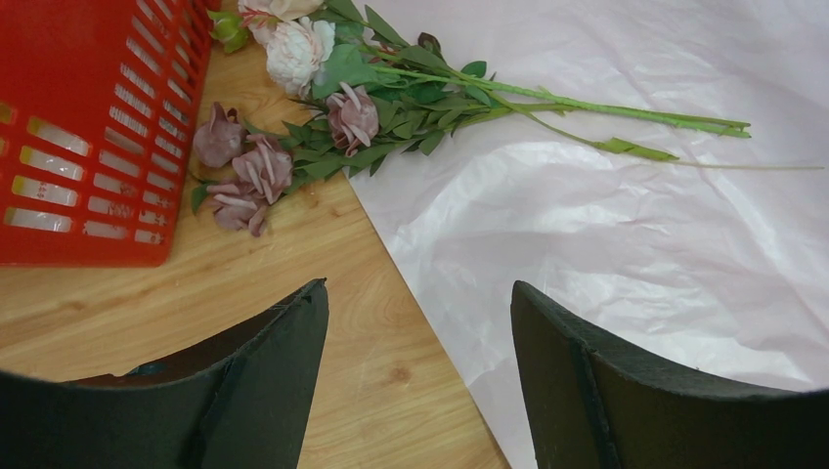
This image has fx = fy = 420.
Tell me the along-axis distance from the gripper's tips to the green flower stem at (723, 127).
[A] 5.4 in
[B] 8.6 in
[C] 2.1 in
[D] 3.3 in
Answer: B
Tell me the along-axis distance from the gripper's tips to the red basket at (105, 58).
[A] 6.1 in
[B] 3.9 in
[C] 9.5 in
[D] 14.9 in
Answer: A
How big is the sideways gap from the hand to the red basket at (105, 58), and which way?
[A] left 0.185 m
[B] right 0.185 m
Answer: A
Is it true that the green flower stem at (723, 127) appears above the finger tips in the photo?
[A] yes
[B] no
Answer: A
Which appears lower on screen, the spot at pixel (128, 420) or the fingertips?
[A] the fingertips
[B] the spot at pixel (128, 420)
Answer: B
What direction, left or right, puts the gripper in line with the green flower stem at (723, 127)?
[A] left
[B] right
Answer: B
